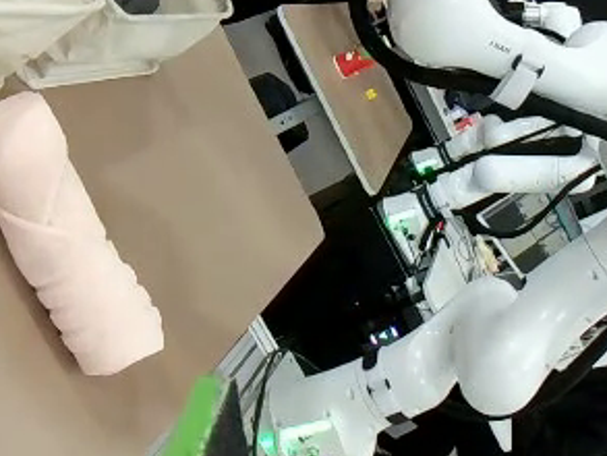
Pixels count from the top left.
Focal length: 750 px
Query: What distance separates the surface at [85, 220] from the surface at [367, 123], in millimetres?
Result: 1745 mm
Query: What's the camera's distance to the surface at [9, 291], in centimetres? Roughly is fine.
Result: 53 cm
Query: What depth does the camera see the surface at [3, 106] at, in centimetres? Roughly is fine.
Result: 52 cm
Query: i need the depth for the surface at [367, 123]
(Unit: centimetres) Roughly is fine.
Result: 223 cm
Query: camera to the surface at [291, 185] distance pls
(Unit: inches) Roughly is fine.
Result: 46 in
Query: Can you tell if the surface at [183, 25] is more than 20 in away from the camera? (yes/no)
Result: yes
